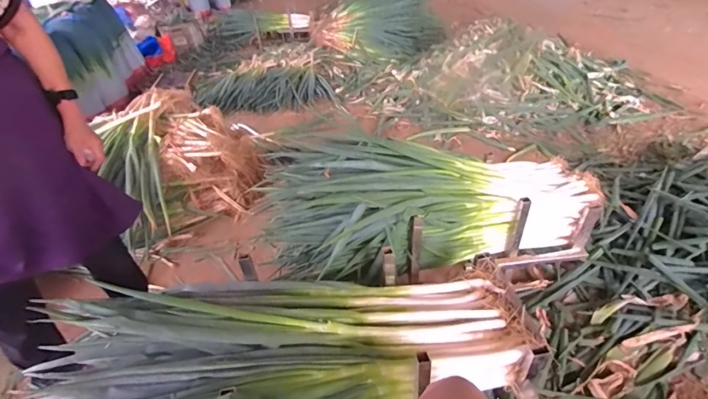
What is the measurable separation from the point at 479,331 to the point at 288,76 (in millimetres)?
2318

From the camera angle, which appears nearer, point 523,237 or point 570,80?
point 523,237

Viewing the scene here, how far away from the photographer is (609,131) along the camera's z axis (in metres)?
1.817

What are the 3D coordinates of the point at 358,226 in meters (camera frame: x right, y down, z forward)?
(0.011, 0.065, 0.900)

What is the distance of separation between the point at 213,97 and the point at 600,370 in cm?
249.0

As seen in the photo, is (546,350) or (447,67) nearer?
(546,350)

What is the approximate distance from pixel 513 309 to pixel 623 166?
110.6 cm

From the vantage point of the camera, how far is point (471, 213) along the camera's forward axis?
3.198 feet

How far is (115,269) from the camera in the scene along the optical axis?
104.6cm

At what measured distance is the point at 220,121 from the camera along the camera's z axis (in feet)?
5.499

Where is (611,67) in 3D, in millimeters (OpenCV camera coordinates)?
(1568, -805, 2254)

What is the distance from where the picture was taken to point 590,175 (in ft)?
3.515

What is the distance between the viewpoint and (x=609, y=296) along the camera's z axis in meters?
1.122

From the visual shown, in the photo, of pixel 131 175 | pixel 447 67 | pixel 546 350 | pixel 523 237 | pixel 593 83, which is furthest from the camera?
pixel 447 67

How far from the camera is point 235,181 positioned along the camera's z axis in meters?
1.692

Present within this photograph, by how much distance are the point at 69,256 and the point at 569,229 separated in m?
1.299

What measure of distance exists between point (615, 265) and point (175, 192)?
5.425ft

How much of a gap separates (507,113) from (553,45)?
52.2 centimetres

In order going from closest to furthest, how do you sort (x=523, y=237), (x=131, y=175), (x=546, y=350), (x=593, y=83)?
(x=546, y=350), (x=523, y=237), (x=131, y=175), (x=593, y=83)

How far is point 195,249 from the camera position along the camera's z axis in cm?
144.4

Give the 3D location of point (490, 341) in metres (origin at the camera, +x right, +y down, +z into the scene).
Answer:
(0.291, 0.302, 0.790)

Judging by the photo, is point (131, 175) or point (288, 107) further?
point (288, 107)

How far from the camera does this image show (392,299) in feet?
2.867
